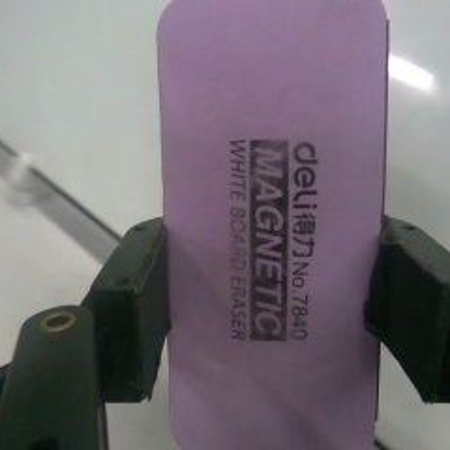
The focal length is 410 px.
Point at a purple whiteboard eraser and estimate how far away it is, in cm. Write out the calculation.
Pixel: (274, 62)
Opposite edges: (167, 225), (379, 225)
Size in the image = 379 - 167 = 212 px
True size: about 4.8 cm
Distance from the camera = focal length * true size / size in the image = 410 * 4.8 / 212 = 9.3 cm
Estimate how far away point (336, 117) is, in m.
0.087
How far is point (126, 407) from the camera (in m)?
0.190
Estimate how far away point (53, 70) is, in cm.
24.6
